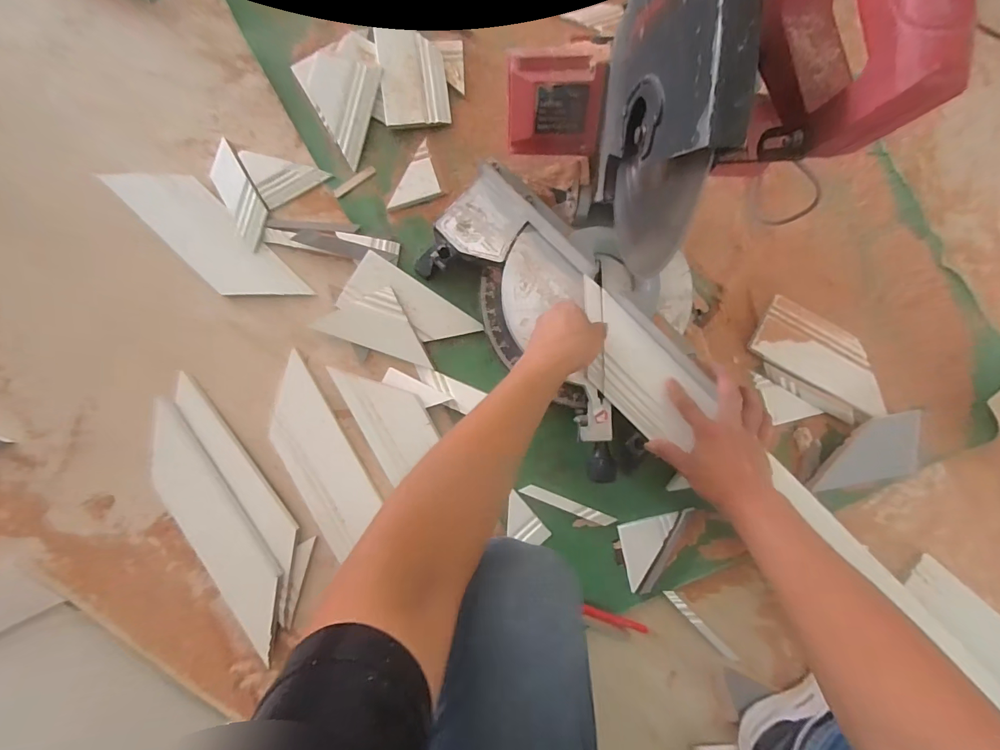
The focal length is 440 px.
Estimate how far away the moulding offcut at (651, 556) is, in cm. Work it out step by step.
Edges: (617, 529), (693, 511)
Physical size ~ 11.7 cm
Apparent size = sqrt((693 - 617)**2 + (529 - 511)**2) = 78 px
Distance from the camera = focal length * physical size / apparent size = 440 * 11.7 / 78 = 66.0 cm
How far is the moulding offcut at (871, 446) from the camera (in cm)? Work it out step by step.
Edges: (806, 484), (920, 462)
Physical size ~ 17.6 cm
Apparent size = sqrt((920 - 806)**2 + (484 - 462)**2) = 116 px
Distance from the camera = focal length * physical size / apparent size = 440 * 17.6 / 116 = 66.8 cm
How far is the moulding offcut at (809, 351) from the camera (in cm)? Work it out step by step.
Edges: (753, 334), (887, 411)
Physical size ~ 23.4 cm
Apparent size = sqrt((887 - 753)**2 + (411 - 334)**2) = 155 px
Distance from the camera = focal length * physical size / apparent size = 440 * 23.4 / 155 = 66.4 cm
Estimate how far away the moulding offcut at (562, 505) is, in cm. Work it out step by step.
Edges: (521, 487), (613, 524)
Physical size ~ 14.6 cm
Apparent size = sqrt((613 - 521)**2 + (524 - 487)**2) = 99 px
Distance from the camera = focal length * physical size / apparent size = 440 * 14.6 / 99 = 64.9 cm
